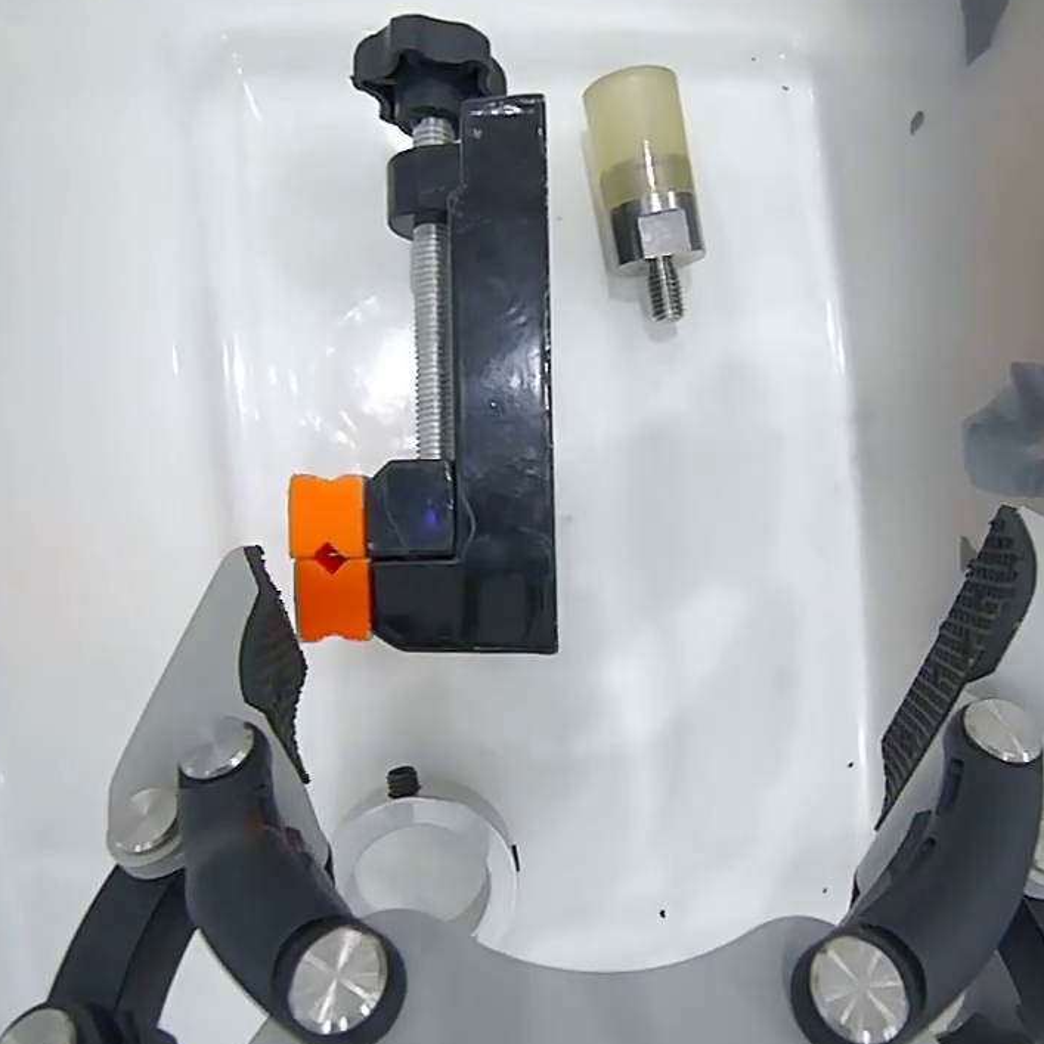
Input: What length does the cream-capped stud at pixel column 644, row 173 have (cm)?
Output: Approximately 6.5 centimeters
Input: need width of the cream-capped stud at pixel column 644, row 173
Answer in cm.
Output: Approximately 2.7 centimeters
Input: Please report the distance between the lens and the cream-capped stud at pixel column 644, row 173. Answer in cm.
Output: Approximately 18.3 centimeters
